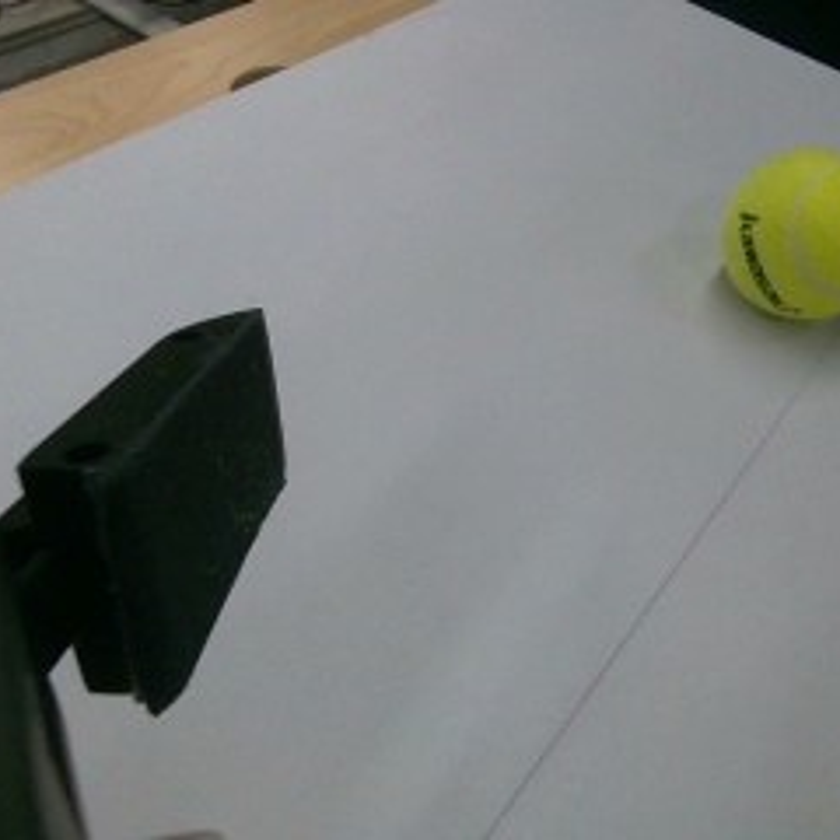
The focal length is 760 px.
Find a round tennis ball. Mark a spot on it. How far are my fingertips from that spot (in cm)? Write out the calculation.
Where the fingertips would meet: pixel (561, 387), depth ≈ 10.8 cm
Round tennis ball: pixel (813, 211), depth ≈ 27.7 cm
Forward = object depth − fingertip depth = 27.7 − 10.8 = 16.9 cm
Right of the fingertips ≈ 9.9 cm
Down from the fingertips ≈ -7.2 cm
Straight-line distance = √(forward² + right² + down²) = √(16.9² + 9.9² + (-7.2)²) = 20.9 cm
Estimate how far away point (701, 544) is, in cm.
24.9
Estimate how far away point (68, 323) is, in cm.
26.8
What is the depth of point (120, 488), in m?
0.068
